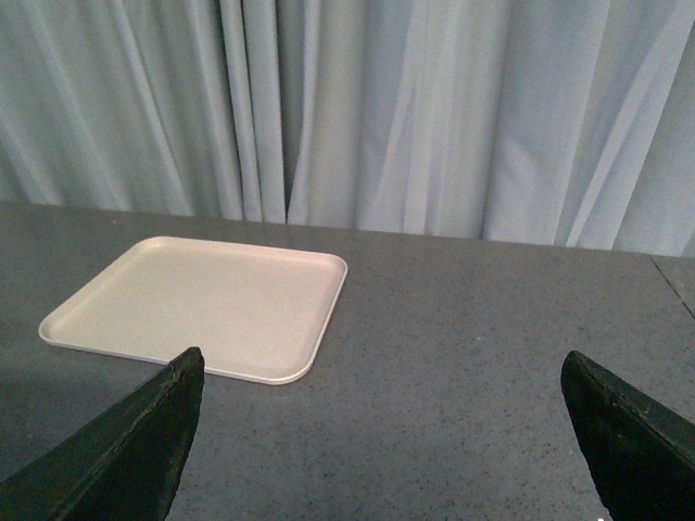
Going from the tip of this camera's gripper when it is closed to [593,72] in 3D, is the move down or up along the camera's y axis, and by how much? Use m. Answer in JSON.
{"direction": "up", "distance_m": 0.229}

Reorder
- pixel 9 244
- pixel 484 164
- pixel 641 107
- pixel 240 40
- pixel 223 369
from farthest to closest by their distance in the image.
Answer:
pixel 9 244 > pixel 484 164 > pixel 240 40 > pixel 641 107 > pixel 223 369

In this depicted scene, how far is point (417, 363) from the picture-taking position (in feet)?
1.40

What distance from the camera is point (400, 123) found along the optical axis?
1.775ft

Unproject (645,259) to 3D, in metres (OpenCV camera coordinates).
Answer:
(0.408, -0.008, 0.587)

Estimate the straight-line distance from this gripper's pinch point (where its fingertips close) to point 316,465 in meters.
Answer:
0.27

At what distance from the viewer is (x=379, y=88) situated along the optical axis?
53.3 centimetres

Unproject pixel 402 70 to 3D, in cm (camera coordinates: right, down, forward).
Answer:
(6.3, -22.8, 50.0)

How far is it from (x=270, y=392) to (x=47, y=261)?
425 millimetres

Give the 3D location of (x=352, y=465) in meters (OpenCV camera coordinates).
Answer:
(0.003, 0.155, 0.335)

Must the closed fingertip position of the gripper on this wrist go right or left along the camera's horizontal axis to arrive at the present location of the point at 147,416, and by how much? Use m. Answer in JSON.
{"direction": "left", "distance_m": 0.043}

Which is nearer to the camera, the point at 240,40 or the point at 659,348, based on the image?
the point at 659,348

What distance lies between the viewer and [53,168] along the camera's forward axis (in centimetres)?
73.9

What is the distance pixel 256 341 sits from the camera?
454 millimetres

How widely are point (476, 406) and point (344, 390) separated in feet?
0.39

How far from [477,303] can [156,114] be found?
20.25 inches

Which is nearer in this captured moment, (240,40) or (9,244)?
(240,40)

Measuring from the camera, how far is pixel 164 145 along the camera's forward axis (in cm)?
64.6

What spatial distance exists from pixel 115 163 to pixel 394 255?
0.48 m

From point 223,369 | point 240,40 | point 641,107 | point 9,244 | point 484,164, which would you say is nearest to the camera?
point 223,369

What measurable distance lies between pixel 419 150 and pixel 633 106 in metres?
0.24

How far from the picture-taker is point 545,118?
1.663ft

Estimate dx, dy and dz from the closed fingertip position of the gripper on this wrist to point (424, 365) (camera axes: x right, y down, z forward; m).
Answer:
(0.067, 0.075, 0.323)

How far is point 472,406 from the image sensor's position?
1.251 ft

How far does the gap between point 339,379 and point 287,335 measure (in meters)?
0.08

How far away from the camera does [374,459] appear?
0.34 metres

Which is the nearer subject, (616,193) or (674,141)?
(674,141)
